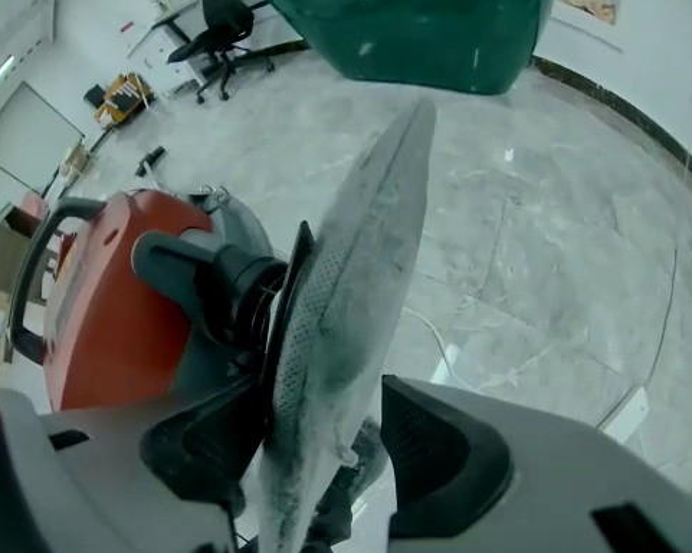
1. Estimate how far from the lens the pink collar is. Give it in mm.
Not in this picture.
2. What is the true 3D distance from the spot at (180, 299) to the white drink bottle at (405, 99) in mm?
White drink bottle not found.
3. Estimate how far the spot at (226, 158) lies from the black round fitting at (206, 280) in the physical scene. Give it in mm.
977
